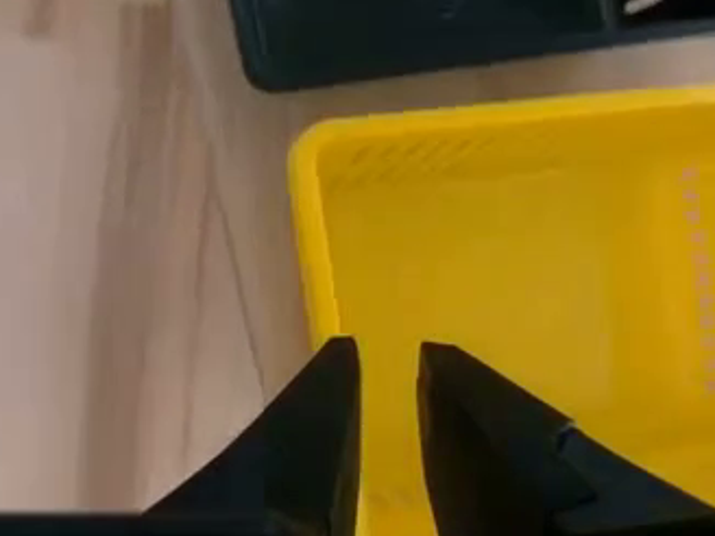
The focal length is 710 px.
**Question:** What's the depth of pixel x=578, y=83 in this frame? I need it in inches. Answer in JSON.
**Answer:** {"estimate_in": 9.5}

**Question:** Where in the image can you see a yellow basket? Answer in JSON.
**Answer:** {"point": [596, 282]}

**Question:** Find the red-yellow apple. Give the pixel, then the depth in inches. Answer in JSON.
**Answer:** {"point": null, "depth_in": null}

